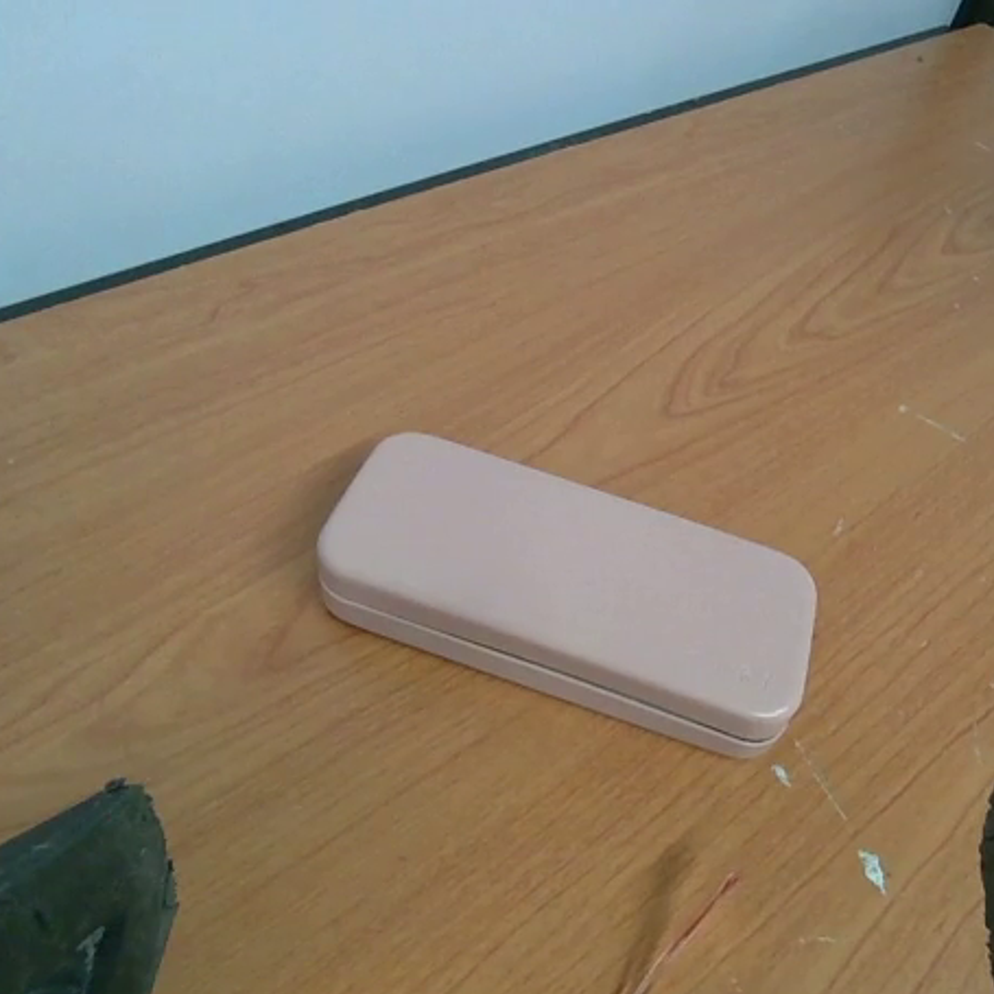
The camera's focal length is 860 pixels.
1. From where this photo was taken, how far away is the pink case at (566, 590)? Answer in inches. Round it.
11 inches
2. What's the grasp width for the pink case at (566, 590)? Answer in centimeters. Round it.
7 centimeters
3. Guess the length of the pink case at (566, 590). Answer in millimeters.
164 millimeters
